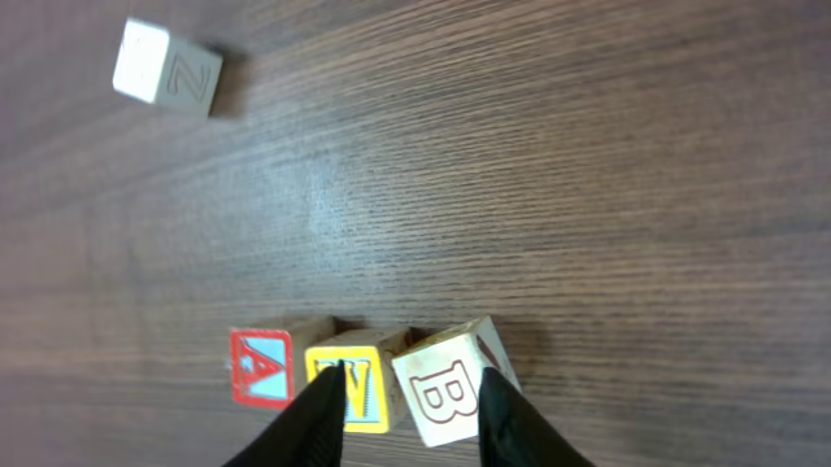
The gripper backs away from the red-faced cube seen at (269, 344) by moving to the right.
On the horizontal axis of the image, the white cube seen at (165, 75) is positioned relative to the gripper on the left.
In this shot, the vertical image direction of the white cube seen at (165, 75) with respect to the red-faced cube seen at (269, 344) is up.
